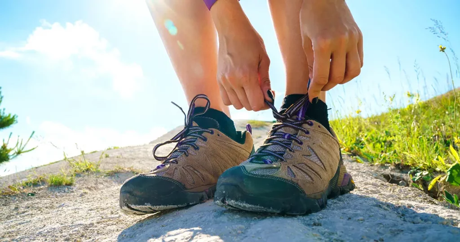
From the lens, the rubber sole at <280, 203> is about 62 centimeters away.
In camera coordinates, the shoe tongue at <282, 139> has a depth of 72 centimeters.
